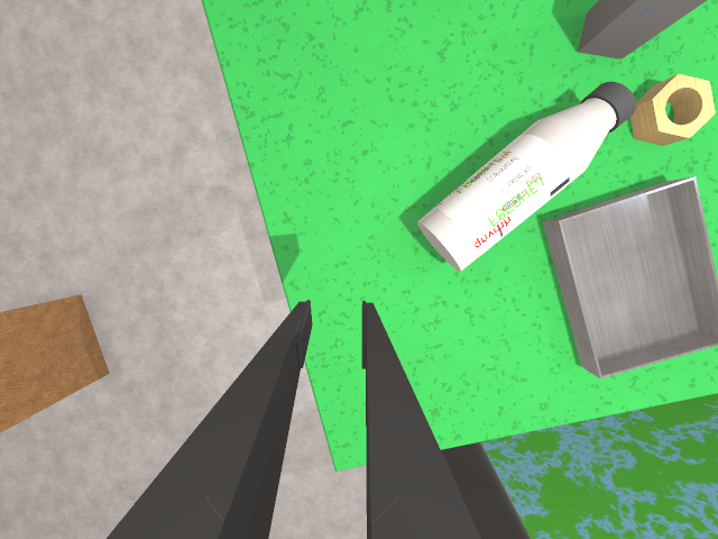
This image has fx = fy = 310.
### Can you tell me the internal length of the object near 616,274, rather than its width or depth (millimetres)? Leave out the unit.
123

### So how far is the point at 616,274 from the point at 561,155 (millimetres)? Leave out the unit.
121

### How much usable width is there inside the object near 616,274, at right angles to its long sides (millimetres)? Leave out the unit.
93

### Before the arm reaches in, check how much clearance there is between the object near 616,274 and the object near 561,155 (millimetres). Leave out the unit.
18

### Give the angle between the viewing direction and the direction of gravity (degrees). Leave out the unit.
7

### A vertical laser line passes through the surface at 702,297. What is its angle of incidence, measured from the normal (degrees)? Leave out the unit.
90

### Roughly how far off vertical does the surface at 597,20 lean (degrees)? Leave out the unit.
0

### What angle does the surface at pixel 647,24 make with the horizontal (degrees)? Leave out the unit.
90

